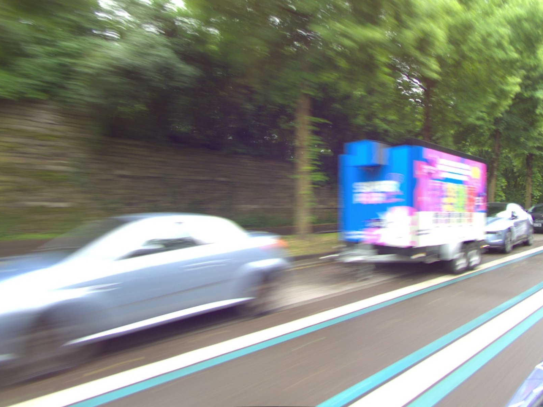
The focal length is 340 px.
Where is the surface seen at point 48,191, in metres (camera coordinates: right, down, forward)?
(-6.83, -0.36, 10.43)

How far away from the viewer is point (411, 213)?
646 cm

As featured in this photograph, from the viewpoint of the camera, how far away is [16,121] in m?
10.1

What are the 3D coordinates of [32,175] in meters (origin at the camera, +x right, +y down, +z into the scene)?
(-7.17, -0.82, 10.24)

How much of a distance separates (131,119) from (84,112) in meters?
2.40

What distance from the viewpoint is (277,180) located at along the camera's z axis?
1625 centimetres

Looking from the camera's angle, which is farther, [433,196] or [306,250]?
[306,250]

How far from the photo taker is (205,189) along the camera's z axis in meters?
13.8

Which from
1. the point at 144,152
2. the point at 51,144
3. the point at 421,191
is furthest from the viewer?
the point at 144,152

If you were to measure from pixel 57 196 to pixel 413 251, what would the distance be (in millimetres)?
10264

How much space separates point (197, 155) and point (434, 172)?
945 cm

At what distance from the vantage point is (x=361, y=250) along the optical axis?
6.57m

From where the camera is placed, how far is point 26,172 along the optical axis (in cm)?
1014

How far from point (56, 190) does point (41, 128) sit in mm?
1890

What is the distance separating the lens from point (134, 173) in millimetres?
12097

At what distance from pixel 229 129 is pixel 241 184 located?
2497 millimetres

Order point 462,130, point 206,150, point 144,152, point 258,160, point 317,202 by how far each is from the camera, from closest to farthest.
point 144,152 → point 206,150 → point 258,160 → point 317,202 → point 462,130

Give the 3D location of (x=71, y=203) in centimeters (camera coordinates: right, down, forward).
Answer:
(-633, -1, 1079)

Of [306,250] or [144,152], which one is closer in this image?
[306,250]

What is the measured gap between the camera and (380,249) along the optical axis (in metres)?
6.96

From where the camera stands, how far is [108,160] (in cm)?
1160

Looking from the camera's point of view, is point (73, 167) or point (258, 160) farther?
point (258, 160)

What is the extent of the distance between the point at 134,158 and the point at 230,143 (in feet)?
19.6
